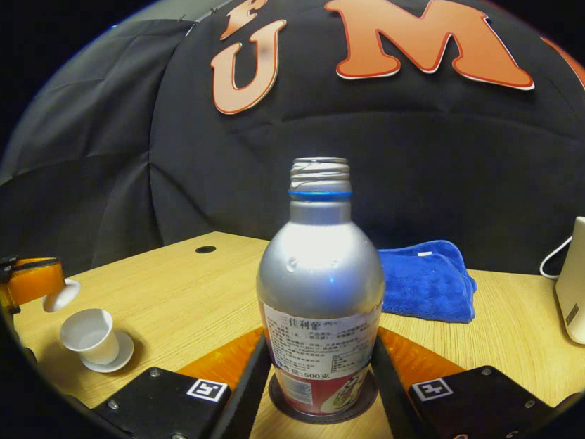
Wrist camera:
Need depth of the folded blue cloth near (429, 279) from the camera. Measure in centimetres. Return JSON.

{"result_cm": 32.2}

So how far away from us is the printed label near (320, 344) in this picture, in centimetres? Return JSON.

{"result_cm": 8.1}

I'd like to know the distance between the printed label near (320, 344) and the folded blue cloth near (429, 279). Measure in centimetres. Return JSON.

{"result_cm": 33.2}

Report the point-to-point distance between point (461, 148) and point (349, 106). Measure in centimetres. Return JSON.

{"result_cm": 21.8}

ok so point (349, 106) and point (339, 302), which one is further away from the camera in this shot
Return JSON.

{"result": "point (349, 106)"}

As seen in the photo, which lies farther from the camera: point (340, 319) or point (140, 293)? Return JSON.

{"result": "point (140, 293)"}

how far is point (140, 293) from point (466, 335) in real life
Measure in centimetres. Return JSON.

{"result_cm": 55.8}

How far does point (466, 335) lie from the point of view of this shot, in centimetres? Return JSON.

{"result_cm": 19.2}

